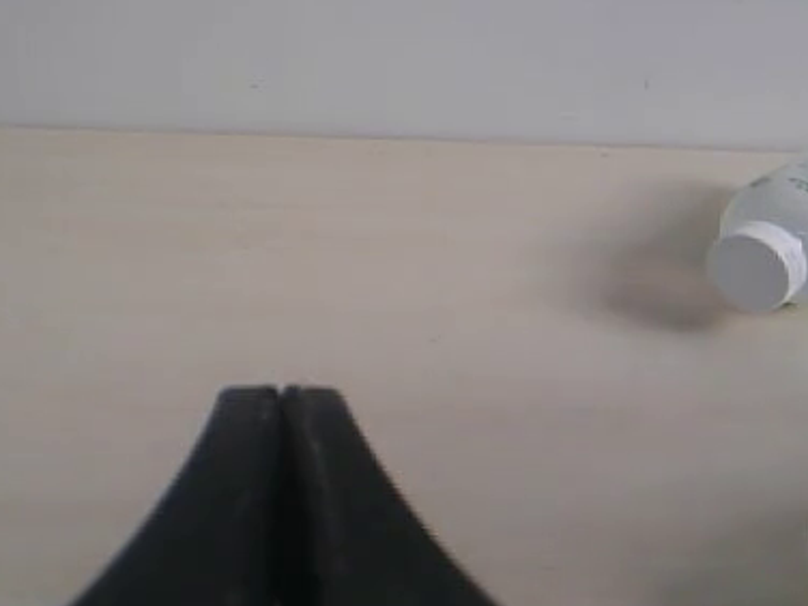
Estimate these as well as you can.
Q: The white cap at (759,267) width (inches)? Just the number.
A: 1.7
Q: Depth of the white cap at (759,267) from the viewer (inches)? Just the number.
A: 19.3
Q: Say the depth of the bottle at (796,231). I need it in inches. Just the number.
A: 19.6
